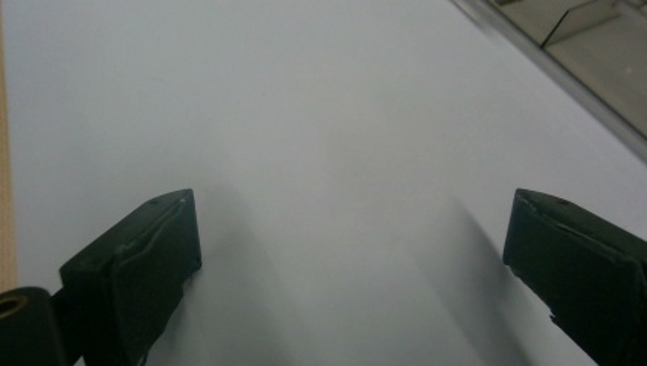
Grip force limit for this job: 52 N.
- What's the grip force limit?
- 52 N
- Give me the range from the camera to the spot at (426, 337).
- approximately 0.097 m
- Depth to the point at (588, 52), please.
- approximately 0.149 m
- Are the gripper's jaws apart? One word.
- Yes
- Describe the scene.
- Two dark gripper jaws are held open over a smooth, plain white or pale grey surface. A greyish edge with a see-through-looking area beyond it is at the top right, and a strip of tan shows along the left side. Soft shadows fall on the surface near the jaws.
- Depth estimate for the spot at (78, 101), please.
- approximately 0.128 m
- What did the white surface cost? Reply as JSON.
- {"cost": null, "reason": "can't tell from the photo"}
